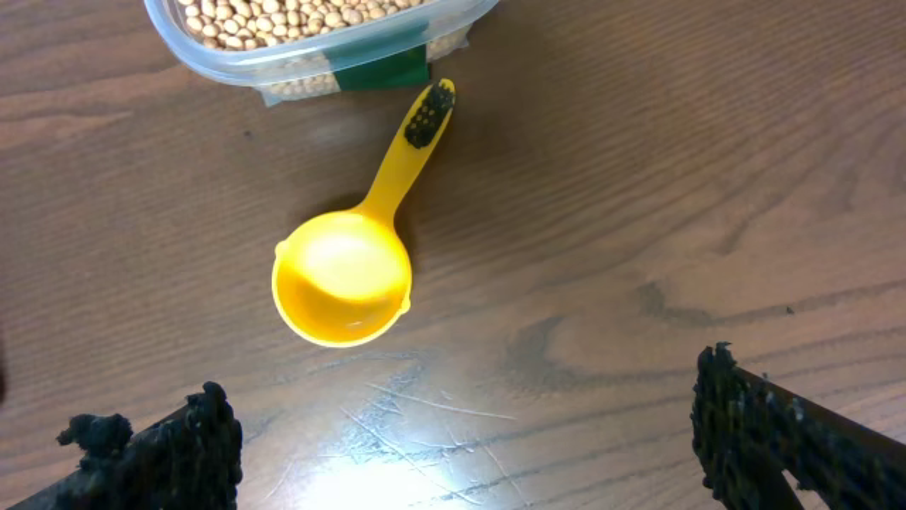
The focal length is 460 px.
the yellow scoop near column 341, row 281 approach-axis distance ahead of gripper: 12.9cm
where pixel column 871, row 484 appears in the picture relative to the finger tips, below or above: below
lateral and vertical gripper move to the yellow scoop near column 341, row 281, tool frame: 5.4cm left, 3.6cm down
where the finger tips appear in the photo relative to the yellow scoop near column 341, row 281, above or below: below
